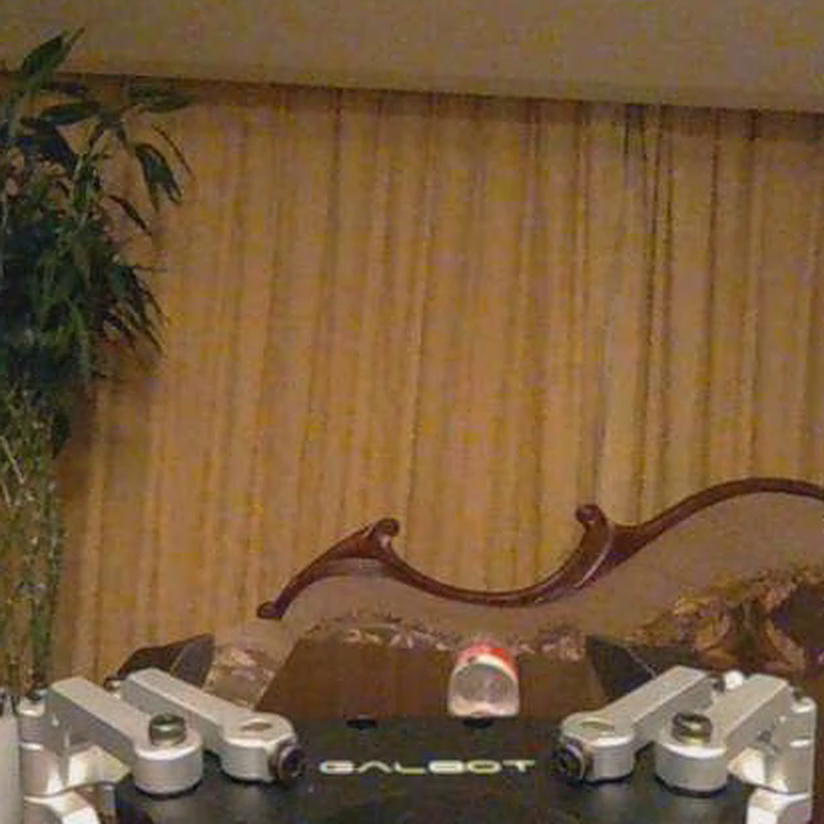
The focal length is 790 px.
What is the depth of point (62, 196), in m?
2.178
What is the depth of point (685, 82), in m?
2.450
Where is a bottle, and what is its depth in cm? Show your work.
Pixel: (485, 677)
Endpoints: (449, 677), (517, 677)
Size in pixels = 517 - 449 = 68 px
Physical size ≈ 6.2 cm
Distance = focal length · physical size / size in pixels = 790 · 6.2 / 68 = 72.0 cm
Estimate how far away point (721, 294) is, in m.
2.644
